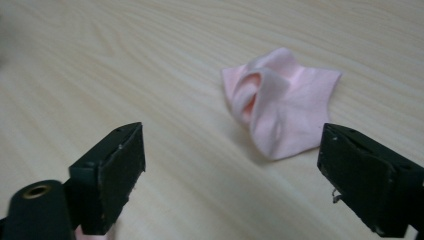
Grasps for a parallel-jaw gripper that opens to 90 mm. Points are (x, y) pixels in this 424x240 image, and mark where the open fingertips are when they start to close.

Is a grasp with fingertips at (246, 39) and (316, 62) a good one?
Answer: No

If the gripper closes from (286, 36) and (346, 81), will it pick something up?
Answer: No

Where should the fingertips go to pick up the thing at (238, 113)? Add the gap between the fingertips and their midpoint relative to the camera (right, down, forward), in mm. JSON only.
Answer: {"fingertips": [[224, 117], [294, 51]], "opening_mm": 89, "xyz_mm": [42, -32, 186]}

